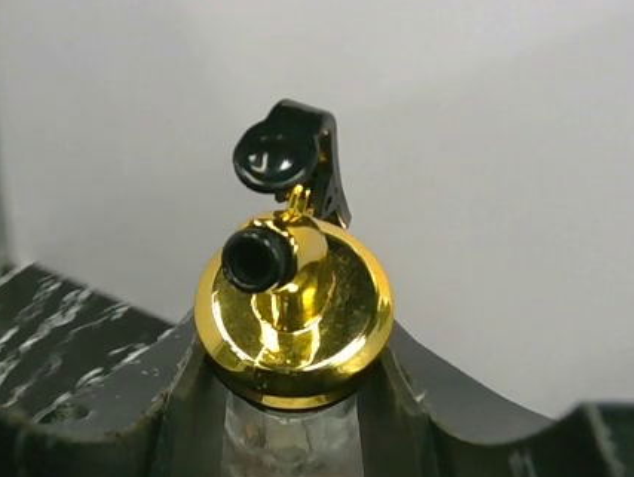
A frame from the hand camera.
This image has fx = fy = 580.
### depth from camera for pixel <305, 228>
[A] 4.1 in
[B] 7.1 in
A

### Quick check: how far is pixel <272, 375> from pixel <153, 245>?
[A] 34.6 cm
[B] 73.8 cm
B

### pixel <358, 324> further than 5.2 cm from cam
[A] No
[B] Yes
B

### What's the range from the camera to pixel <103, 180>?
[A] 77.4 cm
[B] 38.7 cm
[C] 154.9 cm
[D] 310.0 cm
A

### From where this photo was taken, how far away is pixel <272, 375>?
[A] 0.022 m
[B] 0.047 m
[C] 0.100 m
C

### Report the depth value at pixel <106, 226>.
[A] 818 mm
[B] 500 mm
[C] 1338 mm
A

